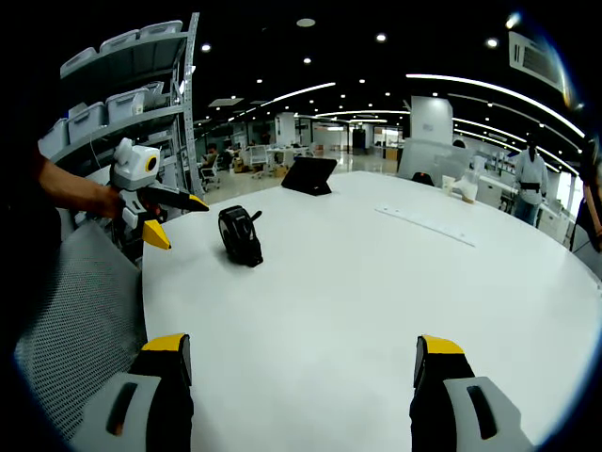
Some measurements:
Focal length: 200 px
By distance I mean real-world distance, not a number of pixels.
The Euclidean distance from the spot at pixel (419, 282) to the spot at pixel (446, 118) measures 519.2 centimeters.
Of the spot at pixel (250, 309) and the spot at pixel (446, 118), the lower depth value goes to the spot at pixel (250, 309).
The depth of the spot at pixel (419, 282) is 26.0 centimeters.
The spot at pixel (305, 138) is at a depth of 523.7 centimeters.
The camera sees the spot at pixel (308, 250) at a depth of 35.1 centimeters.
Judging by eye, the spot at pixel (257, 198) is 65.6 centimeters from the camera.
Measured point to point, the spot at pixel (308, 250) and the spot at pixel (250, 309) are 15.4 centimeters apart.
